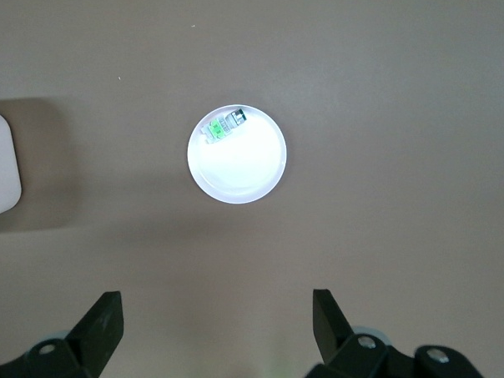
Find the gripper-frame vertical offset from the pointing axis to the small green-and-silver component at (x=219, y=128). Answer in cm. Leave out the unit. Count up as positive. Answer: 10.2
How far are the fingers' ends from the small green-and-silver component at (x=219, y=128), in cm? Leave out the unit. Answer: 44.5
